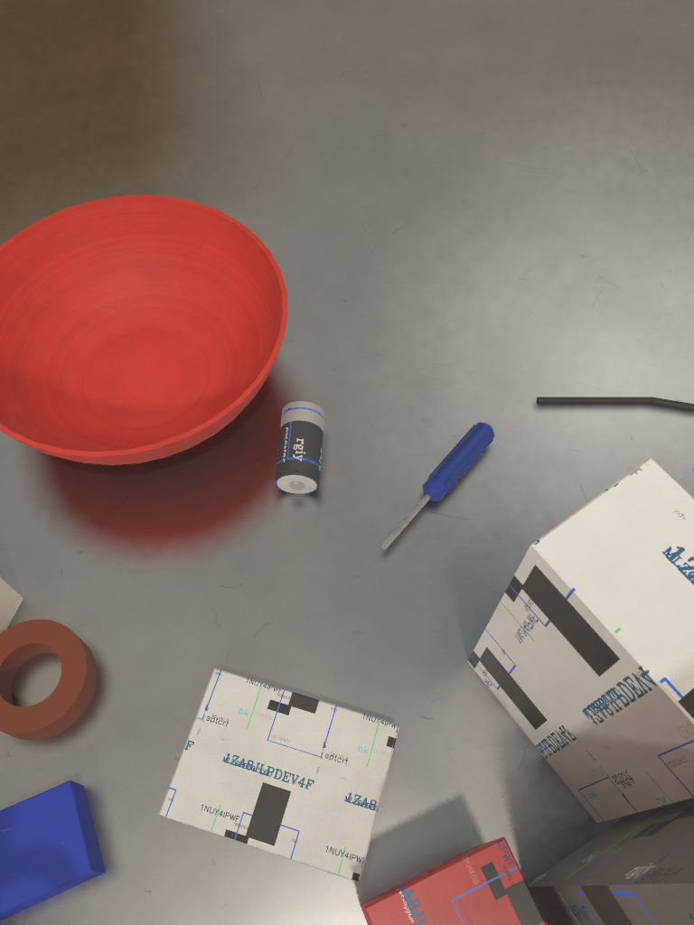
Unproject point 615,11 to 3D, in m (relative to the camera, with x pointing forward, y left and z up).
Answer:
(0.700, -0.244, 0.410)

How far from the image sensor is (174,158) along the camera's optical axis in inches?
23.71

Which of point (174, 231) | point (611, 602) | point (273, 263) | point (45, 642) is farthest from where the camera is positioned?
point (174, 231)

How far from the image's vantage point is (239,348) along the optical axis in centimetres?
49.4

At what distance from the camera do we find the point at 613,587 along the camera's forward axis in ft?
0.865

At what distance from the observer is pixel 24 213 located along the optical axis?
1.878ft

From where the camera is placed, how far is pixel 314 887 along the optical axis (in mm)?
360

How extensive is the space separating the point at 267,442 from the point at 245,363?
0.171 feet

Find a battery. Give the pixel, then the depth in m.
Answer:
(300, 448), 0.445 m

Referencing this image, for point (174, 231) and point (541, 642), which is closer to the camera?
point (541, 642)

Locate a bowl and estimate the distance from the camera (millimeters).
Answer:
[134,328], 515 millimeters

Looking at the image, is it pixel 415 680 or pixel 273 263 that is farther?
pixel 273 263

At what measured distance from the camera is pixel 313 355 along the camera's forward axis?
51.0 cm

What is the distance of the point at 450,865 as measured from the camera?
0.961 ft

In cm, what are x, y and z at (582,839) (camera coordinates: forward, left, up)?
(37.0, -11.3, -18.1)

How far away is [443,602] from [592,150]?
15.64 inches

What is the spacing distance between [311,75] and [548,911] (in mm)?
624

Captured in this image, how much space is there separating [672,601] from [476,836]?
17.9 centimetres

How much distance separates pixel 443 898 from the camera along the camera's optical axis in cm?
28.8
